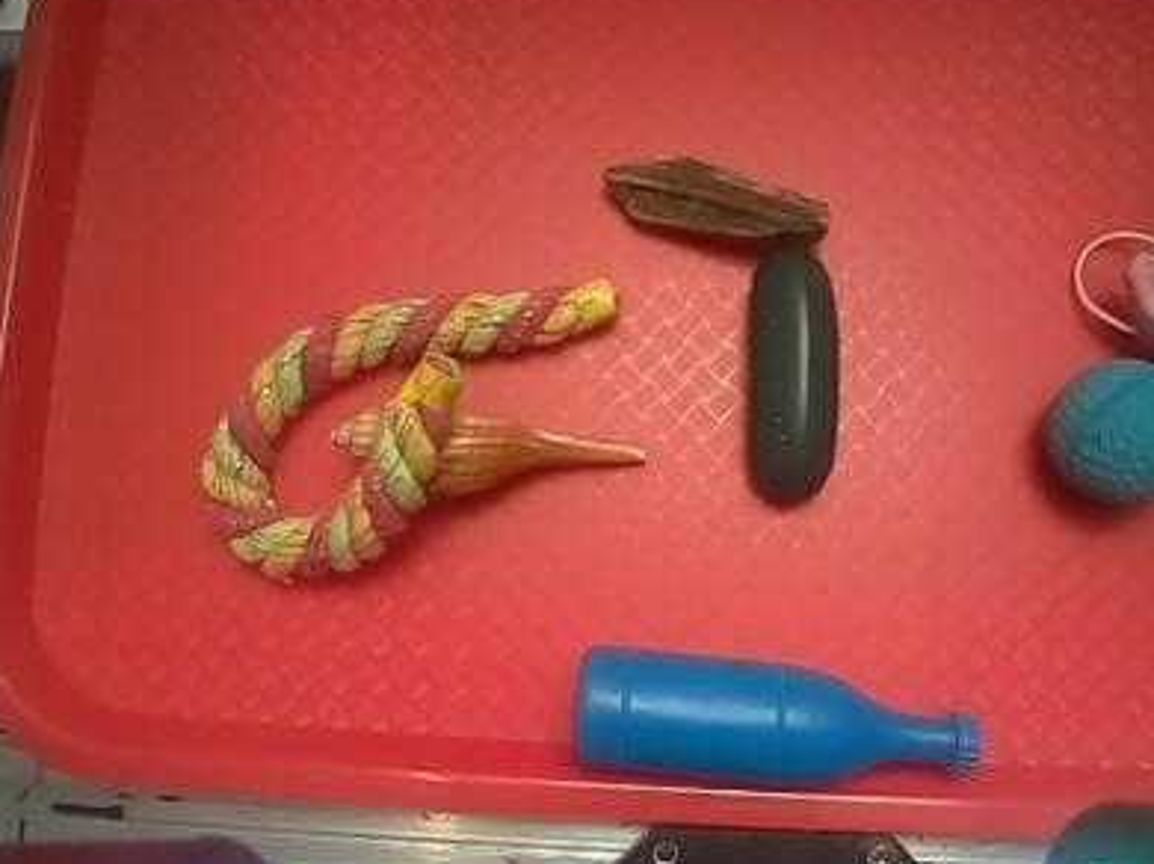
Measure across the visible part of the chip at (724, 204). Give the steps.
True span ≈ 6.8 cm
Opposite edges: (604, 177), (826, 228)
Apparent span = √((826 − 604)² + (228 − 177)²) = 228 px
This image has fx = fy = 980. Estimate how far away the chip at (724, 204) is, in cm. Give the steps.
Depth = focal length × true span ÷ apparent span = 980 × 6.8 ÷ 228 = 29.2 cm
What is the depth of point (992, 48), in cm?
30.3
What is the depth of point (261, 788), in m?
0.277
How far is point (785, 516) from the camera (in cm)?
29.0
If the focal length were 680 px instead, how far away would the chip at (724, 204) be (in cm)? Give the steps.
Depth = focal length × true span ÷ apparent span = 680 × 6.8 ÷ 228 = 20.3 cm
